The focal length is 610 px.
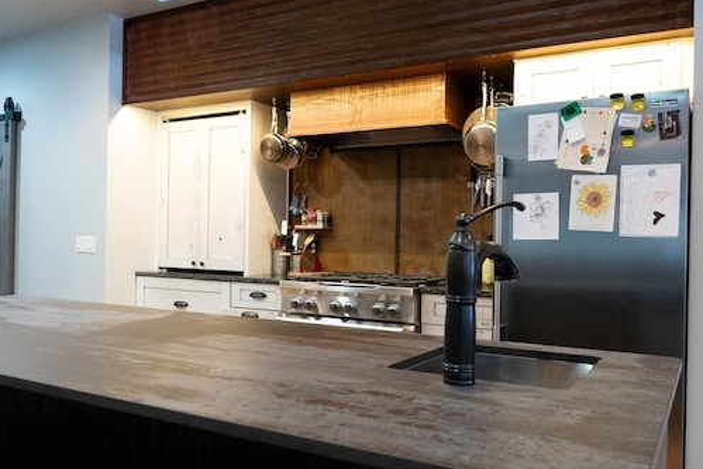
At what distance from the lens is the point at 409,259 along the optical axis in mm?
3903

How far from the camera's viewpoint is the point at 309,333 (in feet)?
5.98

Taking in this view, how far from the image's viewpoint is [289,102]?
4.03 m

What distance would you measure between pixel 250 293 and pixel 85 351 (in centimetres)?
231

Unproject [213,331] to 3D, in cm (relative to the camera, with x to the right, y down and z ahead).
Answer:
(-40, 28, 179)

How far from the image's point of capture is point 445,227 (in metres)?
3.77

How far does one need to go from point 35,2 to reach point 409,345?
138 inches

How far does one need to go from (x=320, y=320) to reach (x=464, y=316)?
89.5 inches

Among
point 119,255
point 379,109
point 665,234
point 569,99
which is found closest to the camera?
point 665,234

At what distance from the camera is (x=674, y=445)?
7.95 feet

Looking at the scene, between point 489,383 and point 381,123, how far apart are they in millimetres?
2459

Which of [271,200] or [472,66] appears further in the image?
[271,200]

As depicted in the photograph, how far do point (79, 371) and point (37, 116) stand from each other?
376cm

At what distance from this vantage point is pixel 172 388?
1102mm

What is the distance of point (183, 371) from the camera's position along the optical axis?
49.0 inches

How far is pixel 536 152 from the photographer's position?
8.81ft

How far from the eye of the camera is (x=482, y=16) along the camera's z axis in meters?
2.97

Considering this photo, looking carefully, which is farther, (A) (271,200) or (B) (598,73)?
(A) (271,200)

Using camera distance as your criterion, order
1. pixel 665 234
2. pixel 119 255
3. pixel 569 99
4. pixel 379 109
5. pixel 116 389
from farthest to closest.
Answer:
pixel 119 255 → pixel 379 109 → pixel 569 99 → pixel 665 234 → pixel 116 389

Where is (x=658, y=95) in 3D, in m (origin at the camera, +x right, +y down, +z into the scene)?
(1.23, -0.56, 2.46)

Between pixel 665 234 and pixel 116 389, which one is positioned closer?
pixel 116 389

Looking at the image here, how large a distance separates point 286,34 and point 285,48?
80 mm

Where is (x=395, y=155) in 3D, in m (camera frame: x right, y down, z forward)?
(0.28, -0.51, 3.98)
